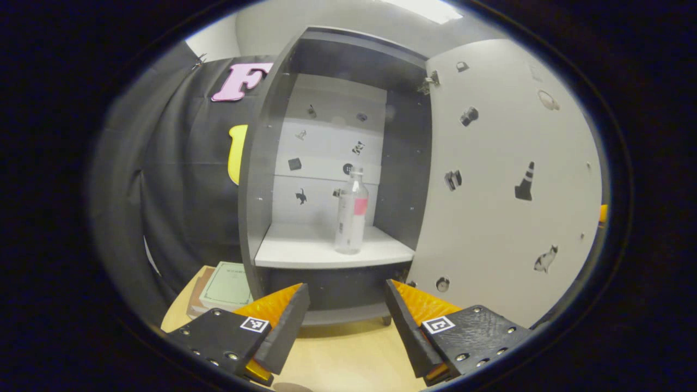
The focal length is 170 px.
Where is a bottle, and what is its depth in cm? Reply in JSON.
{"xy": [354, 191], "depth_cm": 36.2}
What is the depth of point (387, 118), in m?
0.595
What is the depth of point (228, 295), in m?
0.361
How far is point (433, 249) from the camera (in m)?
0.332
